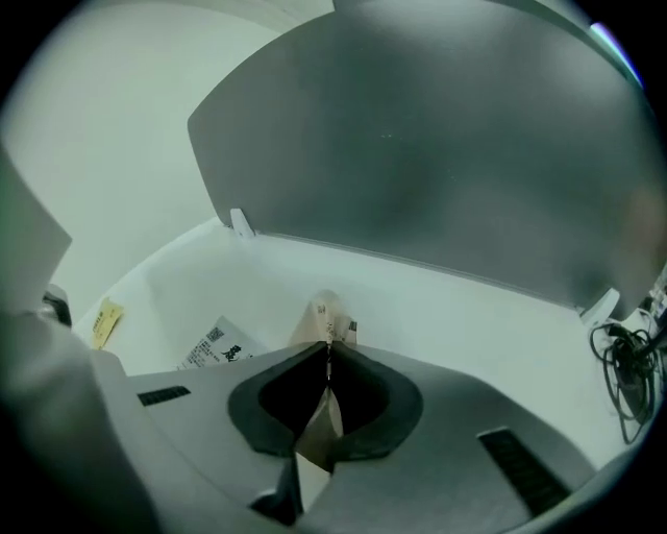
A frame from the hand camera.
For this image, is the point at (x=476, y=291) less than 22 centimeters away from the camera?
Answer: Yep
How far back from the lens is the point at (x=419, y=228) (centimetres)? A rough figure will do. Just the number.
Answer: 14
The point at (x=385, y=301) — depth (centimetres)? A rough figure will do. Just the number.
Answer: 14
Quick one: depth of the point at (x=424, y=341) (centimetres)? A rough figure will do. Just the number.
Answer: 10
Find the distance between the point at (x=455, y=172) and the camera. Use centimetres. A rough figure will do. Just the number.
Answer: 9
